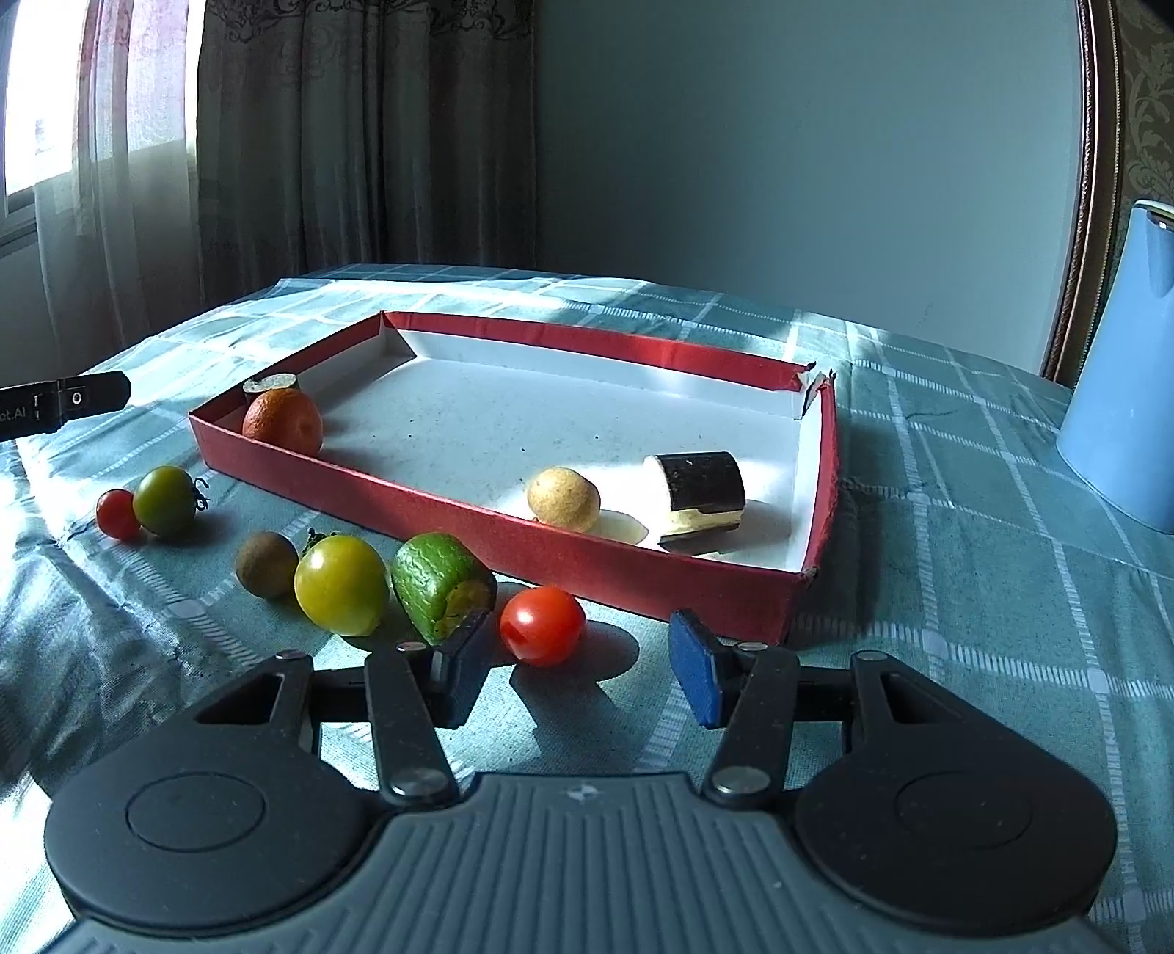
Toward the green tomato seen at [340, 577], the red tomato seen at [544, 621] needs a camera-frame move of 7 centimetres to the left, 1 centimetre up and 0 centimetres forward.
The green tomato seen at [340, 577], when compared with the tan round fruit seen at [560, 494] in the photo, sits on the left.
